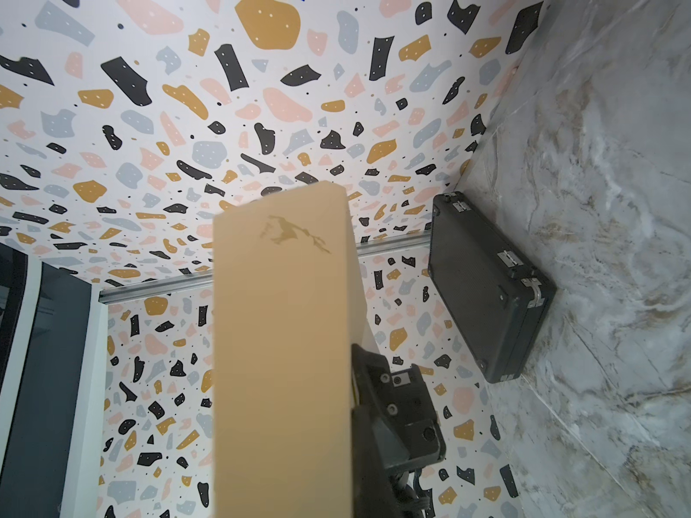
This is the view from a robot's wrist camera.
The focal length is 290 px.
Query: distance from camera to pixel 427,217? I need it in cm.
Result: 77.7cm
Query: Pixel 179,18 is how far from the camera? I need it in cm.
Result: 30.2cm
Query: dist pixel 312,143 to pixel 439,130? I need it in cm.
Result: 22.3cm
Query: As seen in the photo, which lies farther from the camera: pixel 84,57 or pixel 312,143?
Result: pixel 312,143
